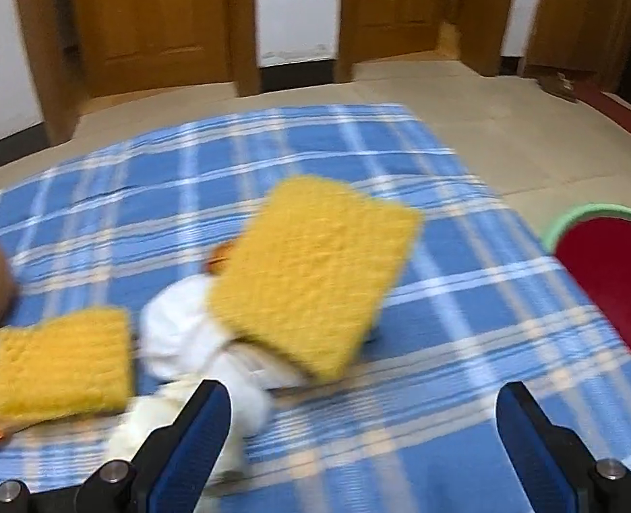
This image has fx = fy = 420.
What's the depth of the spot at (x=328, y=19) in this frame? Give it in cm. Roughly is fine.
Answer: about 160 centimetres
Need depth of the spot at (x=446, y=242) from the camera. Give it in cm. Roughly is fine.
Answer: about 28 centimetres
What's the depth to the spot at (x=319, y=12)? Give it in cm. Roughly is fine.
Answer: about 156 centimetres
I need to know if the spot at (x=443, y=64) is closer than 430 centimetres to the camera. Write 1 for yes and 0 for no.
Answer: 1
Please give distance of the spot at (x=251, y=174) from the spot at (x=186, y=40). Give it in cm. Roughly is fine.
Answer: about 176 centimetres
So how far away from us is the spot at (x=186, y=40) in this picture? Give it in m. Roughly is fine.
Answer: about 1.69 metres
